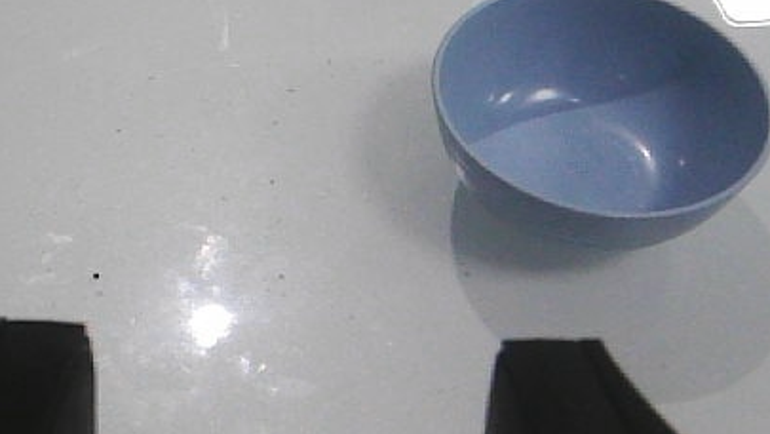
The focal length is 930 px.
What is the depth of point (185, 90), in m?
0.462
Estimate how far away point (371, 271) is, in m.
0.392
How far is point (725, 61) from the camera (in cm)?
39.7
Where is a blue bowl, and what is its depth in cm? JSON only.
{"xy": [607, 120], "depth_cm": 43.4}
